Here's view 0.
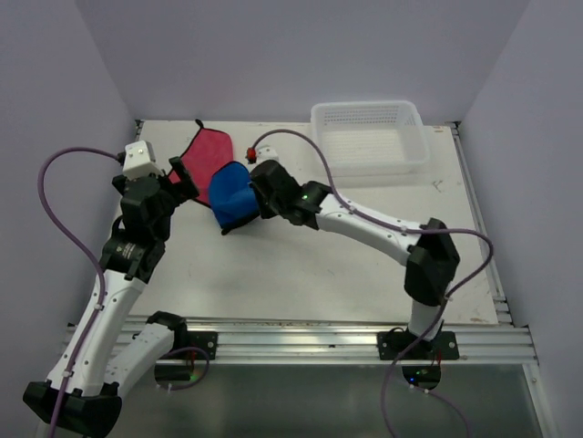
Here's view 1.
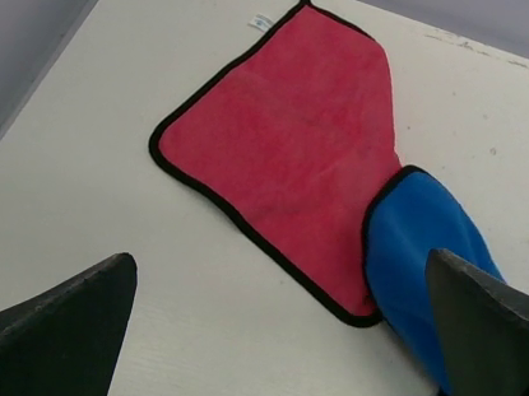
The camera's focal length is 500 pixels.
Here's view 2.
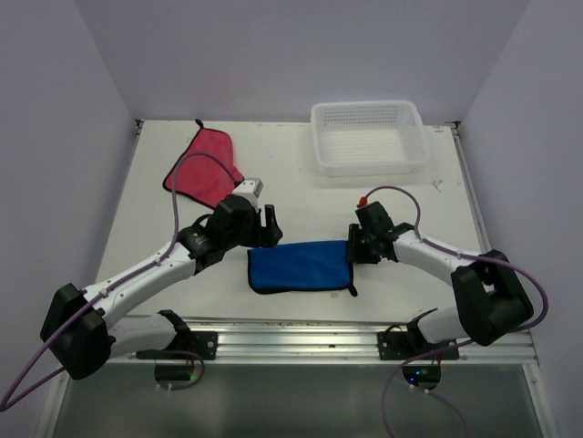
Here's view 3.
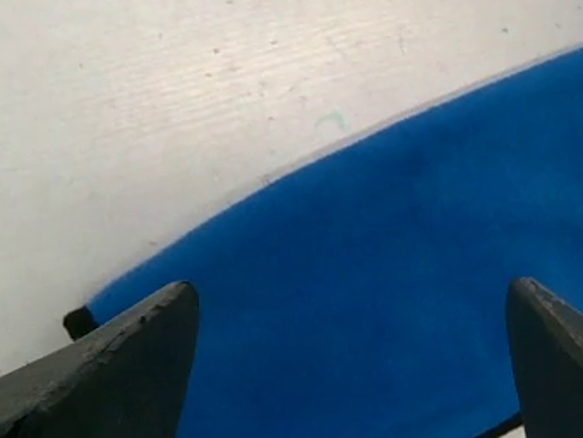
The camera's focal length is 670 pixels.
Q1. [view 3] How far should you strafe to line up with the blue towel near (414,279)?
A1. 0.7 inches to the right

